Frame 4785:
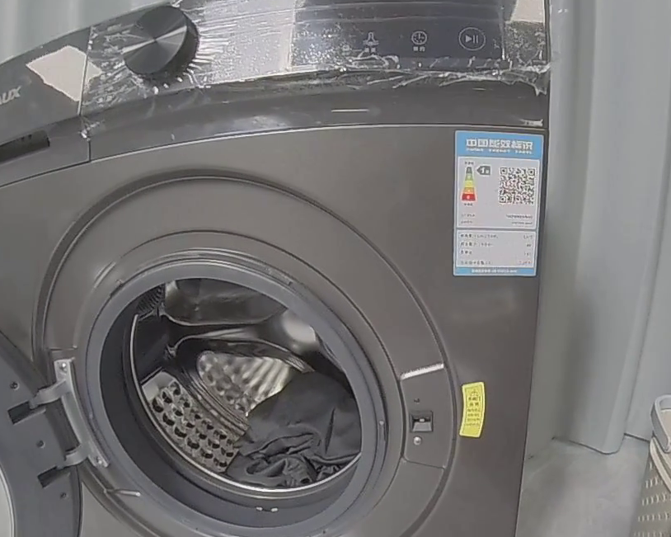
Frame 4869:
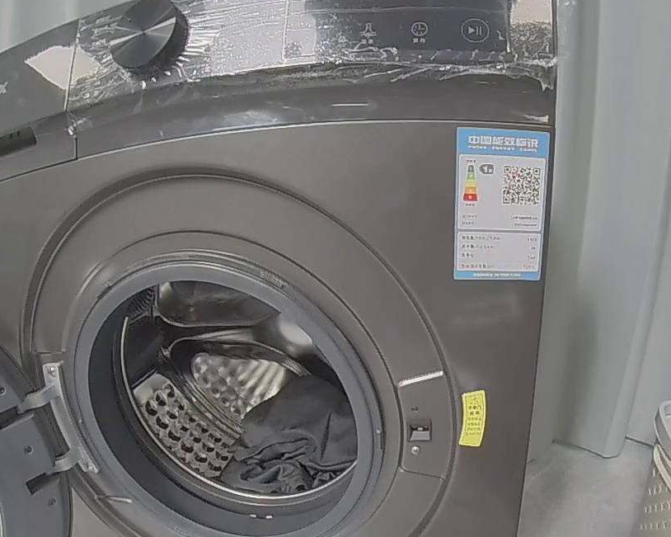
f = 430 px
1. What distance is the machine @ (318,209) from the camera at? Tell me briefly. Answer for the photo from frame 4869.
Measured from the camera, the machine @ (318,209) is 33 centimetres away.
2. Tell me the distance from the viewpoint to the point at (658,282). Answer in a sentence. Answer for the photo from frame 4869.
The estimated depth of the point at (658,282) from the camera is 80 centimetres.
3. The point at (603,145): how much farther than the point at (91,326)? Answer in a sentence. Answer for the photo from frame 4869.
Subtracting the depth of the point at (91,326) from that of the point at (603,145) gives 41 centimetres.
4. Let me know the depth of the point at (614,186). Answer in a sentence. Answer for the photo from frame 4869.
The image puts the point at (614,186) at a depth of 80 centimetres.
